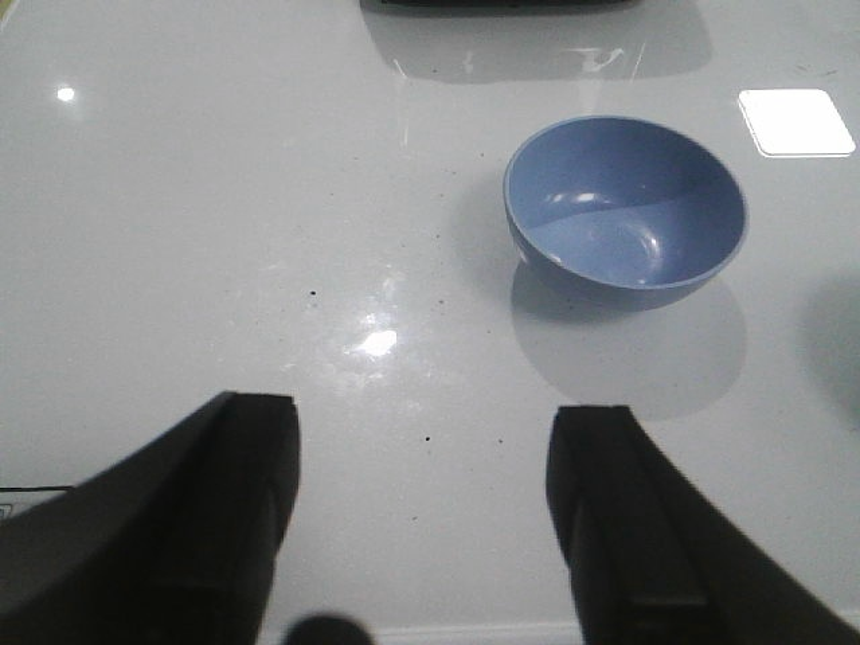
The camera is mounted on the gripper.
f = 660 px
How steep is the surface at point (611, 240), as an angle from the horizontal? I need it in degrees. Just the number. 2
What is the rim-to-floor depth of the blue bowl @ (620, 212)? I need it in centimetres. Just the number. 5.6
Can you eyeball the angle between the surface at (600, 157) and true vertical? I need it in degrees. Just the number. 25
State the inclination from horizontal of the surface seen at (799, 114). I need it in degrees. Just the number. 1
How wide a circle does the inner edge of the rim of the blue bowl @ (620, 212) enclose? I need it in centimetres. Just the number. 13.1
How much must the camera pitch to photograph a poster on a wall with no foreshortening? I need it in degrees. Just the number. 57
